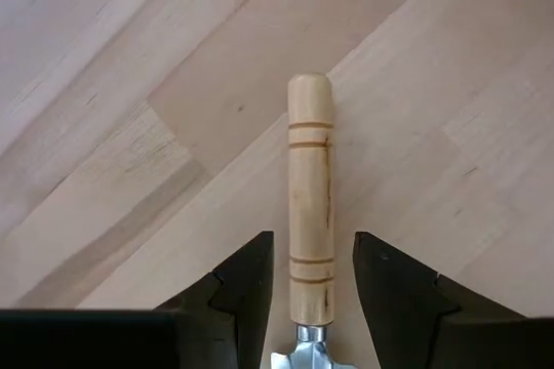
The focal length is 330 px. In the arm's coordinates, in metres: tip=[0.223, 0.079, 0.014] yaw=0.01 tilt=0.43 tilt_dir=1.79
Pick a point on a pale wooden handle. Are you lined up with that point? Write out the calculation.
Pale wooden handle: pixel (310, 185)
Going straight down, the gripper lands at: (313, 242)
Error right in the image ≈ -0.001 m
Error up in the image ≈ 0.021 m
Image right, in the arm's axes = (cos(yaw), sin(yaw)) = (cos(0.01), sin(0.01)) = (1.000, 0.010)
Image up, in the arm's axes = (-sin(yaw), cos(yaw)) = (-0.010, 1.000)
Move = error right × image right + error up × image up = -0.001 × (1.000, 0.010) + 0.021 × (-0.010, 1.000) = (-0.001, 0.021) m
Goal = tip + move = (0.223, 0.079) + (-0.001, 0.021) = (0.222, 0.100) m
Distance to move = √((-0.001)² + 0.021²) = 0.021 m
Lined up (within 0.02 m)? 0.021 ≥ 0.02, so no
